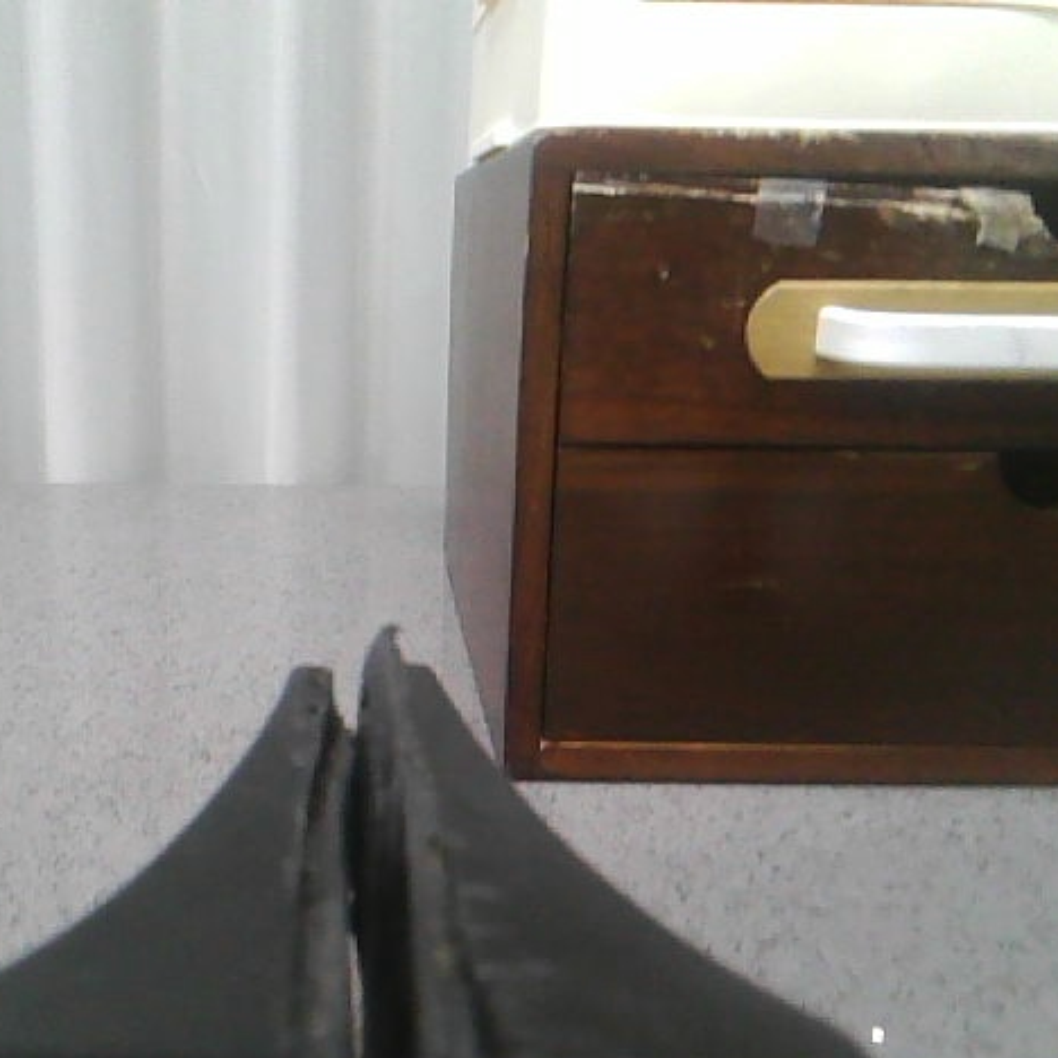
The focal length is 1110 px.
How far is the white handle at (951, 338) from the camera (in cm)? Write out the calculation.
Actual span ≈ 1.7 cm
Endpoints: (950, 373), (953, 312)
Span in the image = √((953 − 950)² + (373 − 312)²) = 61 px
Depth = focal length × actual span ÷ span in the image = 1110 × 1.7 ÷ 61 = 30.9 cm
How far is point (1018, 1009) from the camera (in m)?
0.271
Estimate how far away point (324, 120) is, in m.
0.760
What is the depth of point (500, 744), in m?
0.384
